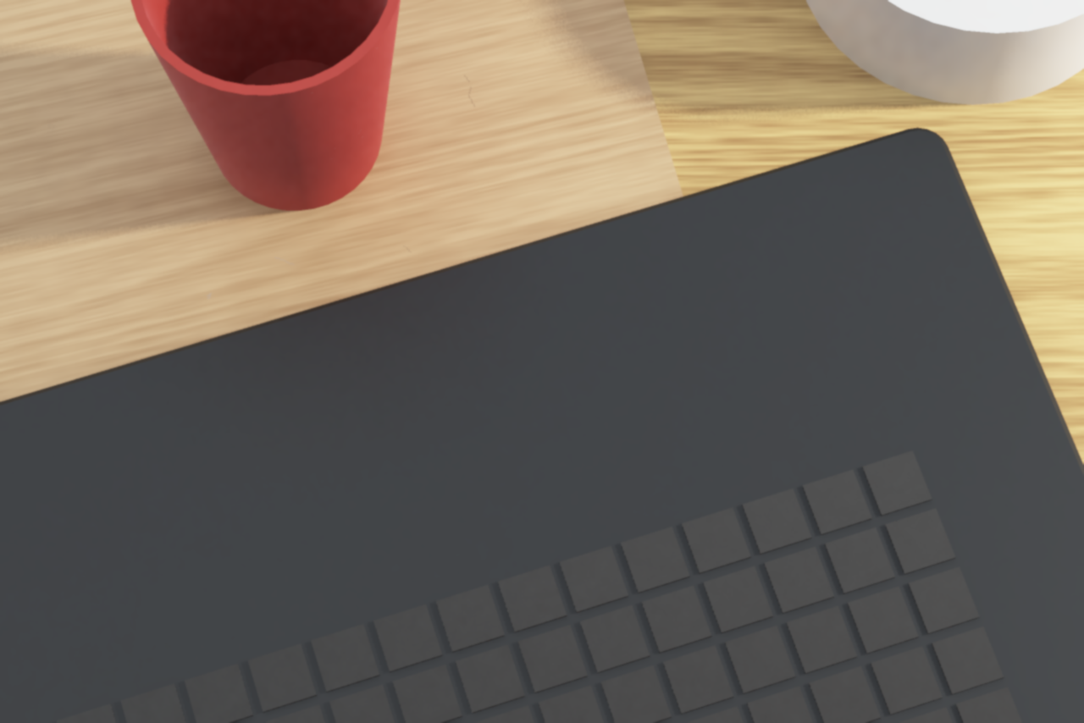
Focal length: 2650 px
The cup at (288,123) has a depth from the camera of 75.8 centimetres.
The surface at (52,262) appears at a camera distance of 82.7 centimetres.
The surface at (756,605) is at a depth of 77.4 centimetres.
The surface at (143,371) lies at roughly 80.1 centimetres from the camera.
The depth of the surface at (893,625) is 77.2 centimetres.
